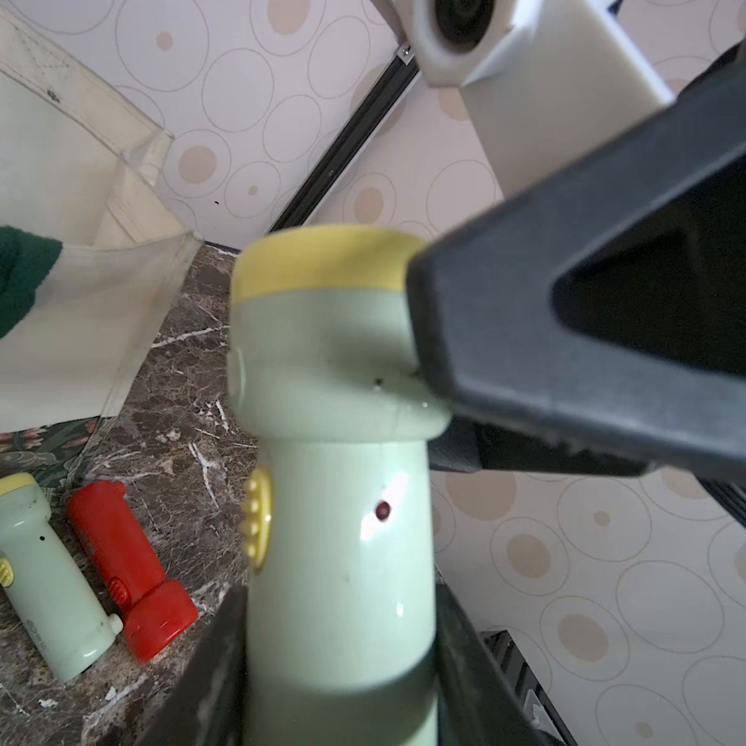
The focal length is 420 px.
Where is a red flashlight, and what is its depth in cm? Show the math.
Pixel: (155, 602)
Opposite edges: (83, 488), (170, 641)
Apparent span = √((170 − 83)² + (641 − 488)²) = 176 px
Actual span ≈ 11.9 cm
Depth = focal length × actual span / apparent span = 420 × 11.9 / 176 = 28.4 cm
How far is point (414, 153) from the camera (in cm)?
66.9
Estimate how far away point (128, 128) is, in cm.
25.8
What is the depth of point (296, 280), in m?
0.065
